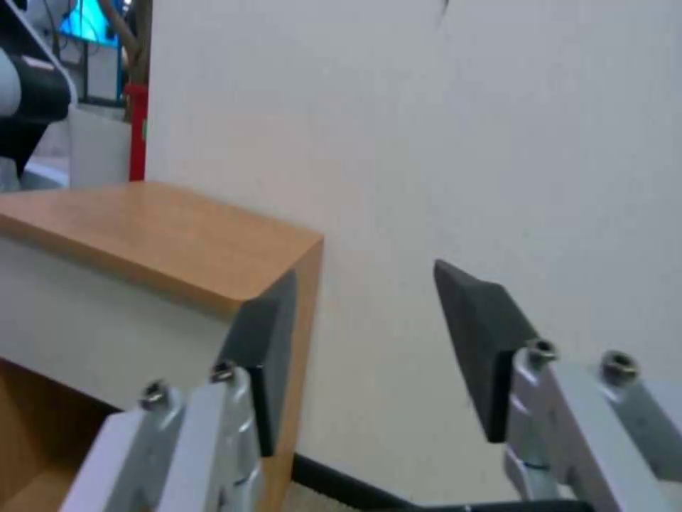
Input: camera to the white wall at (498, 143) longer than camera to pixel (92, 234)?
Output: Yep.
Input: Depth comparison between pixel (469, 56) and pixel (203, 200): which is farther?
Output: Pixel (203, 200).
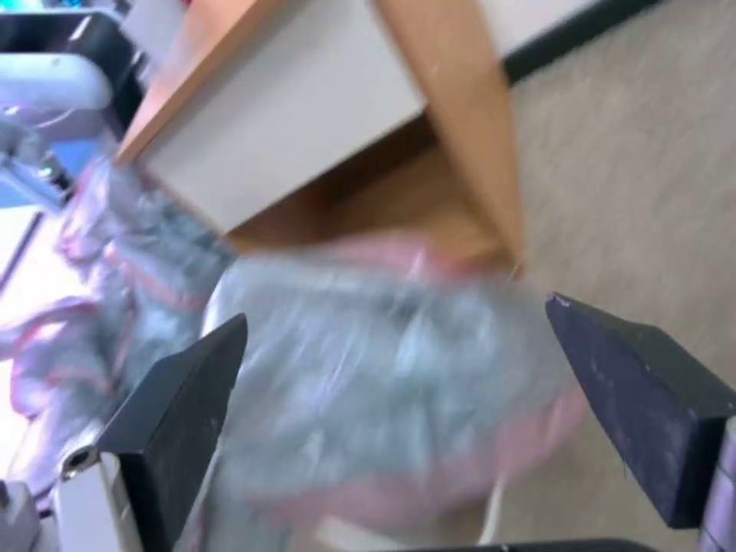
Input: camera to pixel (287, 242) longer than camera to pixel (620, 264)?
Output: Yep.
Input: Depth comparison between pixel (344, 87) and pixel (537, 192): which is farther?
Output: Pixel (537, 192).
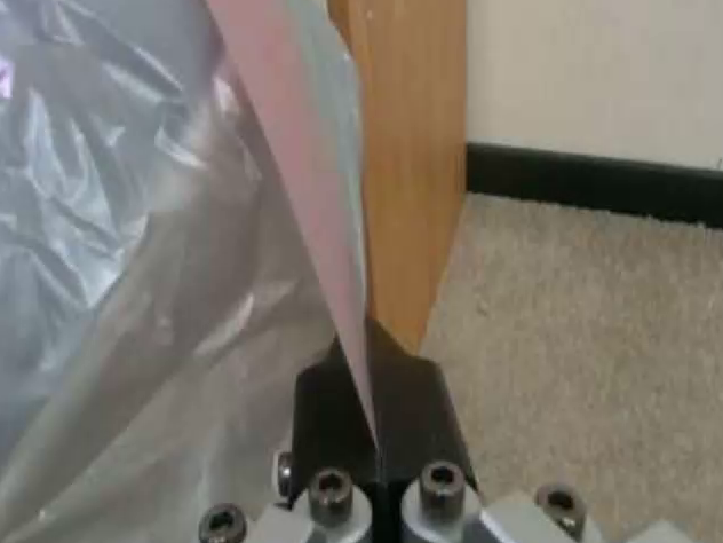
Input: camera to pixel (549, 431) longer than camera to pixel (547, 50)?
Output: Nope.
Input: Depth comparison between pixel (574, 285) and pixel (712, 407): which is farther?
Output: Pixel (574, 285).
